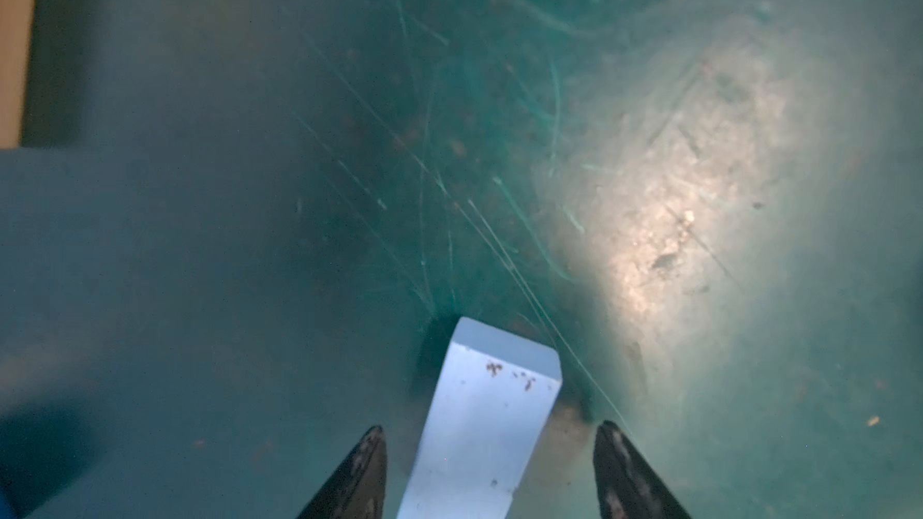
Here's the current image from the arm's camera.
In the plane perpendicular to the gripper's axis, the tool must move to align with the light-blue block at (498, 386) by 0.3 centimetres right and 1.8 centimetres up.
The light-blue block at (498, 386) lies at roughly 8.7 centimetres from the camera.
